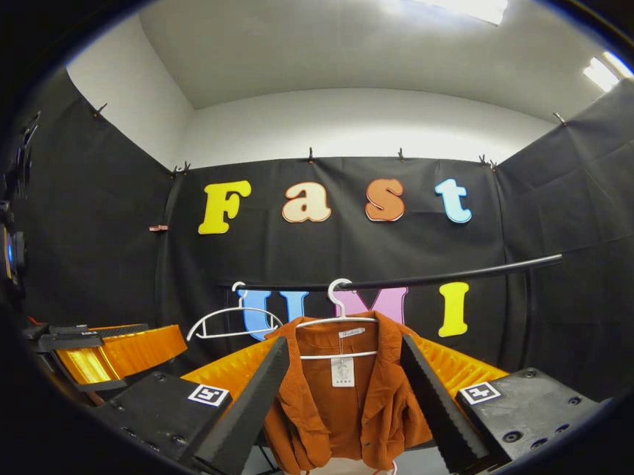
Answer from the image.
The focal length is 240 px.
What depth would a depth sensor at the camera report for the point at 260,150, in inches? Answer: 66
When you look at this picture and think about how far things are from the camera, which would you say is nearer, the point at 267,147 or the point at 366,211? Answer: point at 366,211
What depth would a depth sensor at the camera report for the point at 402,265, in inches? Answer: 40
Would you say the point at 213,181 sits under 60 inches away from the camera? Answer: Yep.
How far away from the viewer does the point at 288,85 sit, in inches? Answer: 72
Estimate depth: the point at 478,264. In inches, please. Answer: 38
